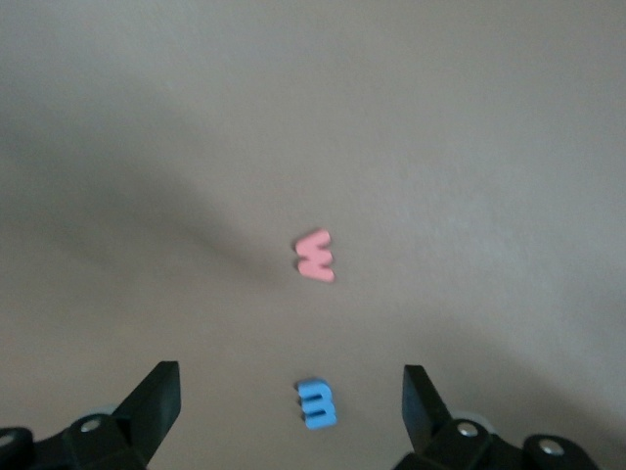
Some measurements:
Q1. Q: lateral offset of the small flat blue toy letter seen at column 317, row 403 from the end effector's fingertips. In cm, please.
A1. right: 1.1 cm

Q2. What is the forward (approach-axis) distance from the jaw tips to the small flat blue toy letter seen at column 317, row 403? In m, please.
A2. about 0.115 m

